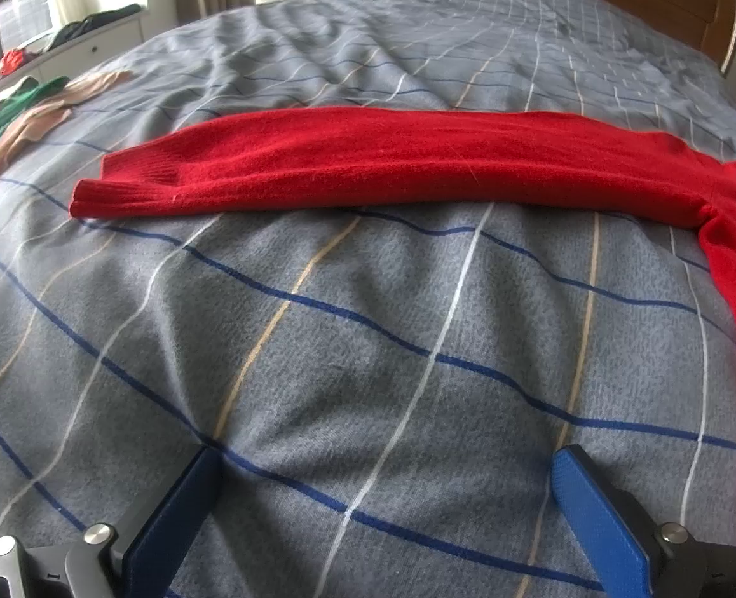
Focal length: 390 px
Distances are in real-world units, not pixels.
Tell me the distance between pixel <369, 63> and pixel <204, 532>. Round it.
=> It comes to 34 cm.
Find the distance between pixel <418, 276> and the camera. Round it.
=> Somewhere near 12 cm.
Estimate how far from the lens pixel <491, 553> is. Round it.
=> That's 7 cm.
